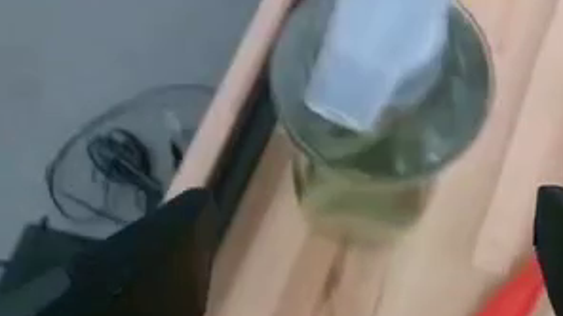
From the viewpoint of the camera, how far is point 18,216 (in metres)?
1.241

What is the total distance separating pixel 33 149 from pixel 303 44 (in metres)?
1.212

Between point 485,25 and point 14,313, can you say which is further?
point 485,25

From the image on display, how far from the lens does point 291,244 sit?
35.2 cm

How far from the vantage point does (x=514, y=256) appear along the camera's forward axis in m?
0.339

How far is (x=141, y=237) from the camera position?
3.40 inches

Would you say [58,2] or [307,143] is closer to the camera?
[307,143]

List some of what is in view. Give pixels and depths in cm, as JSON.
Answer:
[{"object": "far-edge soap bottle", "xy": [381, 88], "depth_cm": 13.8}]

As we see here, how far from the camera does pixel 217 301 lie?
34.9 centimetres

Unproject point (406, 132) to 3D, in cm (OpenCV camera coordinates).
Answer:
(3.2, -0.7, 15.5)

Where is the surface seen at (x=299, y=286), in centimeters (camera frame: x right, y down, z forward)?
(1.1, 7.0, 34.7)

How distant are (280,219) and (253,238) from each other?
0.060ft

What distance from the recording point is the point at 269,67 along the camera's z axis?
362 millimetres

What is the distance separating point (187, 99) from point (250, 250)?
0.943m

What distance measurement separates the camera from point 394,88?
0.461ft

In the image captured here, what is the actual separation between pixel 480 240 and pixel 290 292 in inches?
4.33

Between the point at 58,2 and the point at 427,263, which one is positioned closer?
the point at 427,263

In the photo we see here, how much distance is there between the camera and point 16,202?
4.092 feet
